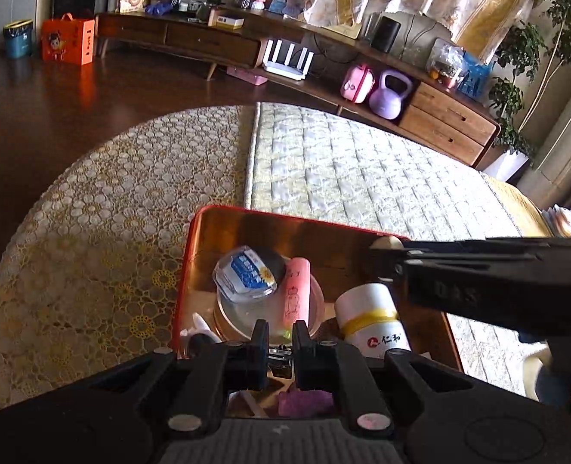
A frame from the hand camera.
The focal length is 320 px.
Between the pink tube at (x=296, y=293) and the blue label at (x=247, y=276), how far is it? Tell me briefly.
About 1.4 inches apart.
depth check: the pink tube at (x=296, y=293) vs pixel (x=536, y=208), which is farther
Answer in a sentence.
Pixel (x=536, y=208) lies farther out.
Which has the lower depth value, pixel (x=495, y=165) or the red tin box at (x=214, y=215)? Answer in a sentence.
That would be the red tin box at (x=214, y=215).
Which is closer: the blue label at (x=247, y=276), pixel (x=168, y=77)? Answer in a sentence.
Pretty sure it's the blue label at (x=247, y=276).
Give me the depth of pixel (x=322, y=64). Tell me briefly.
Close to 69.2 inches.
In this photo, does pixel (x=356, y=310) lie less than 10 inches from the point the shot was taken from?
Yep.
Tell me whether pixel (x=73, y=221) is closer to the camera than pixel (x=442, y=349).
Nope.
